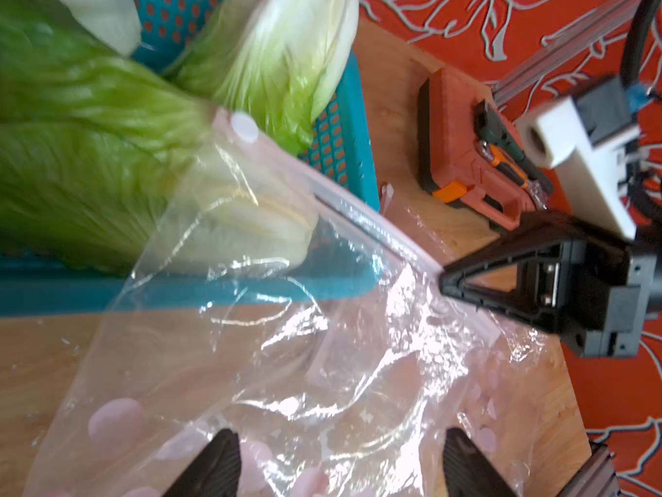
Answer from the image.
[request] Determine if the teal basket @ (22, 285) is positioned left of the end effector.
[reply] Yes
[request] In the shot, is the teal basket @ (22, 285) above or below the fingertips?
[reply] Above
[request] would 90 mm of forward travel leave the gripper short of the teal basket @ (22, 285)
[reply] No
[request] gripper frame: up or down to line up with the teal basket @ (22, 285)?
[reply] Up
